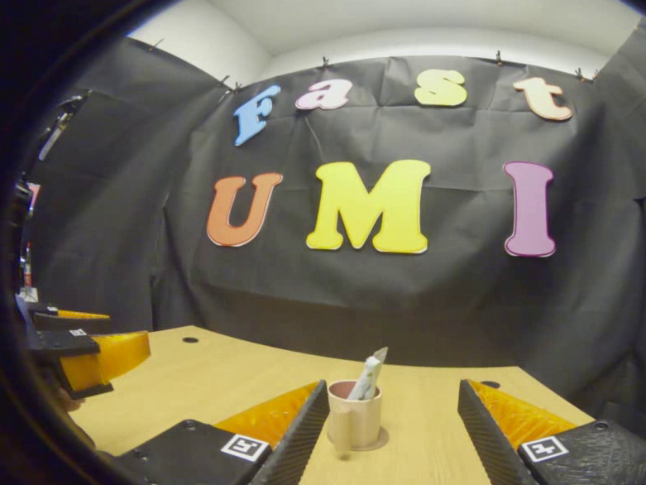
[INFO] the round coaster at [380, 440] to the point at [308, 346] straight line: 464mm.
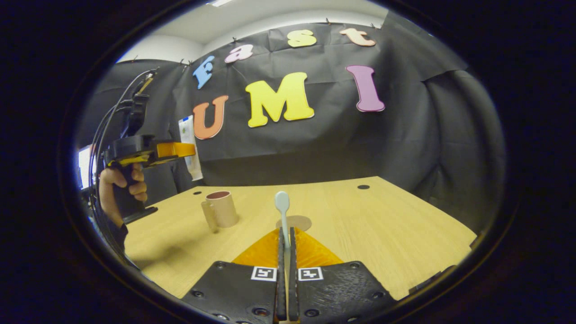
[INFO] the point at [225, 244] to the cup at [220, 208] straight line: 97mm.
